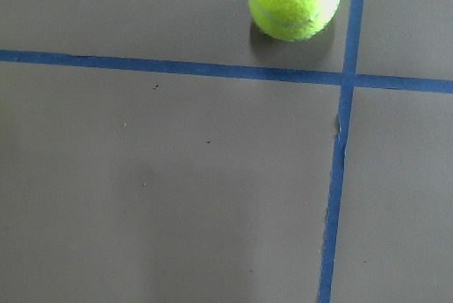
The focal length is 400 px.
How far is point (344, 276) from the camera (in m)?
0.34
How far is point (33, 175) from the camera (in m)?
0.36
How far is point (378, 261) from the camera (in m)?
0.33
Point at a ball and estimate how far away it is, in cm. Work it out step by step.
Position in the image: (291, 7)
Endpoints: (249, 8), (336, 8)
Size in the image = 336 - 249 = 87 px
Physical size ~ 6.2 cm
Depth = focal length * physical size / size in the image = 400 * 6.2 / 87 = 28.5 cm
